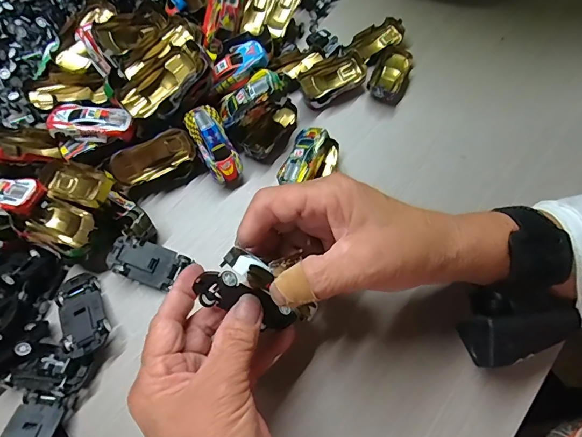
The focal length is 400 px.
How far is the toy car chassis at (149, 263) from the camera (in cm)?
30.2
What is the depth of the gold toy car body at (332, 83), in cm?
37.0
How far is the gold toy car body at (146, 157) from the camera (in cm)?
32.2
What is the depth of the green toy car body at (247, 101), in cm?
32.1
